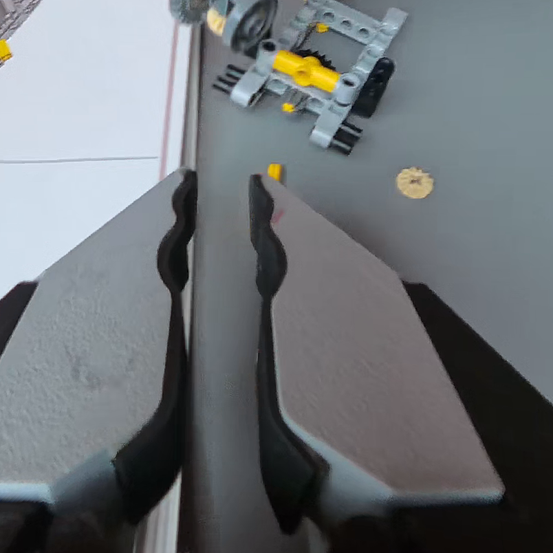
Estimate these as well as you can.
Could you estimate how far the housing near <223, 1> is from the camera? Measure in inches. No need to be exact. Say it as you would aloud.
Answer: Six inches
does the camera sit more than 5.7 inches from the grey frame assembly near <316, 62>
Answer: Yep
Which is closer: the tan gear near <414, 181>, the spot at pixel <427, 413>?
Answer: The spot at pixel <427, 413>
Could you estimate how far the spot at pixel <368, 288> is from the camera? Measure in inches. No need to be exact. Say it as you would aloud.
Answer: Four inches
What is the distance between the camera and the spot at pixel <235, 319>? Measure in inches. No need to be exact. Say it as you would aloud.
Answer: Seven inches
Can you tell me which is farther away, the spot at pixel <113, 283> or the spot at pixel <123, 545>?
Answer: The spot at pixel <123, 545>
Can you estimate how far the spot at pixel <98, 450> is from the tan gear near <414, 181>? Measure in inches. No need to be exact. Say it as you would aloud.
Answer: Six inches
